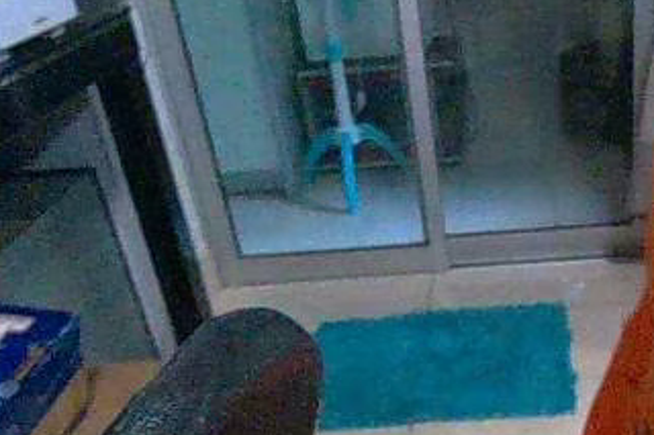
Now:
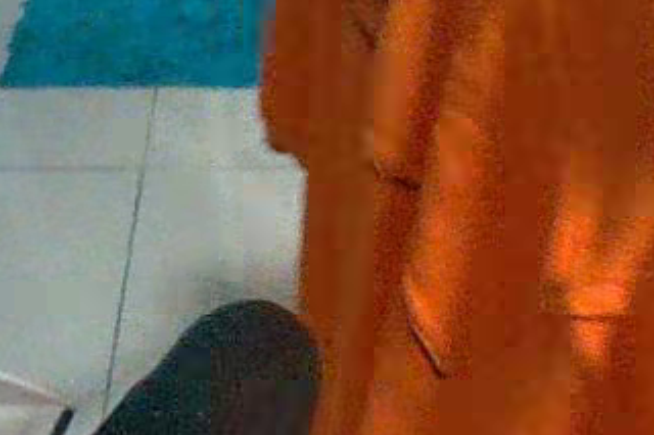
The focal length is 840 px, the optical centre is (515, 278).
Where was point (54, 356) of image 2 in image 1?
out of view
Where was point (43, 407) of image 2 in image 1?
out of view
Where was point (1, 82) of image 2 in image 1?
hidden
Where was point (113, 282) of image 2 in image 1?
out of view
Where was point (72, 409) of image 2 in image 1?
out of view
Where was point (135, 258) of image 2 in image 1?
out of view
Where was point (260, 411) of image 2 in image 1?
on the gripper
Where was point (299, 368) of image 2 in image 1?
on the gripper
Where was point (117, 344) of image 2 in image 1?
out of view
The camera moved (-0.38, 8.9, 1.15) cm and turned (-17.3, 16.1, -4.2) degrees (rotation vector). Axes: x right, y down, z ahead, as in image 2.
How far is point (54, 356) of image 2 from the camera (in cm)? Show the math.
Match in image 1: out of view, so can't triangulate
Depth by eye ≈ 90.6 cm
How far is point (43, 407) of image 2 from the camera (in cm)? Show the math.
Match in image 1: out of view, so can't triangulate
Depth by eye ≈ 85.5 cm
